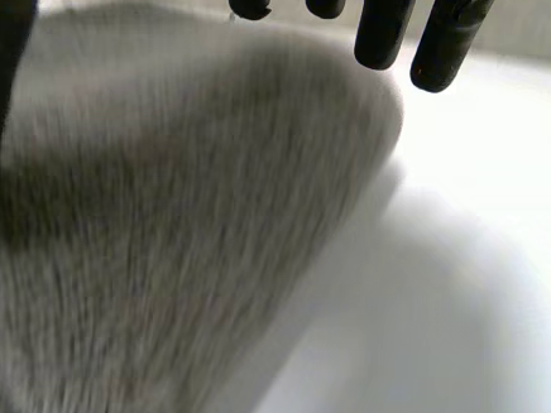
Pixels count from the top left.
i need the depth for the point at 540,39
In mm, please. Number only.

555

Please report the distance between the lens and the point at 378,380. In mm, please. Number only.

216

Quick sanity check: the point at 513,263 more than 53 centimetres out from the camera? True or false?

False

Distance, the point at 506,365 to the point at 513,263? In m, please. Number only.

0.065

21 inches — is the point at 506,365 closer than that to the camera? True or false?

True

